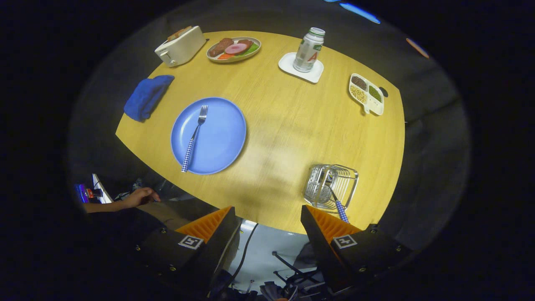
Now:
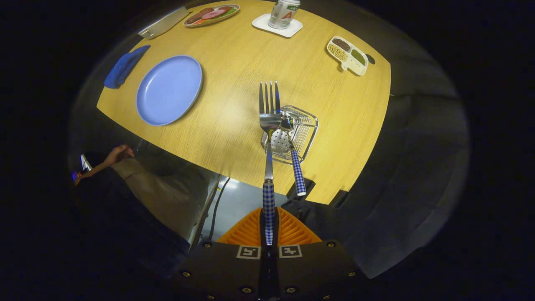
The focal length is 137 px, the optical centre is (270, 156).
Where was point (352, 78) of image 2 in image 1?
[373, 120]
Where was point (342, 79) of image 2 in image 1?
[365, 123]
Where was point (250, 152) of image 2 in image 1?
[292, 202]
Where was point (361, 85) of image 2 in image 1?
[381, 124]
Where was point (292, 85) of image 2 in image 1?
[327, 138]
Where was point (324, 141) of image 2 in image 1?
[357, 185]
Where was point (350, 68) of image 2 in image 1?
[371, 109]
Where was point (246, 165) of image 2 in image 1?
[288, 213]
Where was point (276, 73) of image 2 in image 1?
[311, 126]
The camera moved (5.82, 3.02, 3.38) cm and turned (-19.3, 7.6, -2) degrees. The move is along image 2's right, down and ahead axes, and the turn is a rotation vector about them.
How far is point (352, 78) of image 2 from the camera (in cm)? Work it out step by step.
In image 1: (373, 120)
Lens distortion: too large to triangulate
Depth ≈ 30.2 cm
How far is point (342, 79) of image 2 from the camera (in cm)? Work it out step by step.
In image 1: (365, 123)
Lens distortion: too large to triangulate
Depth ≈ 30.1 cm
